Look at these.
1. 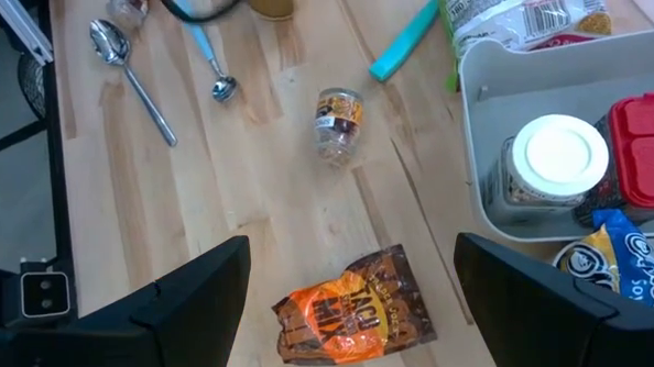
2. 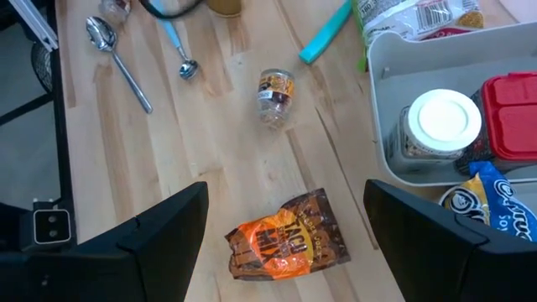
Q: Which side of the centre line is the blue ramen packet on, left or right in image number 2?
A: right
